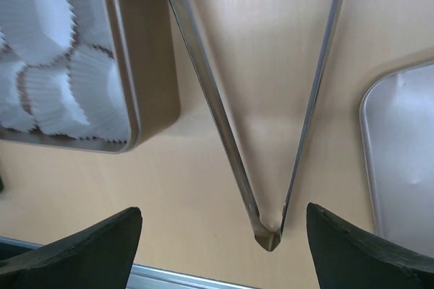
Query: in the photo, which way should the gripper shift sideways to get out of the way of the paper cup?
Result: right
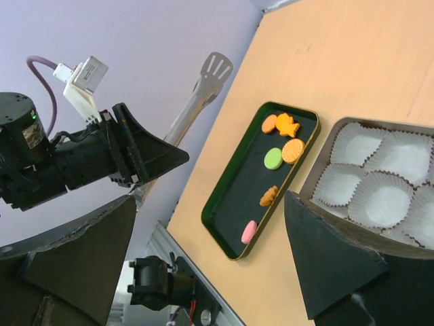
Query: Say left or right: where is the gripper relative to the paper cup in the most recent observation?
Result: left
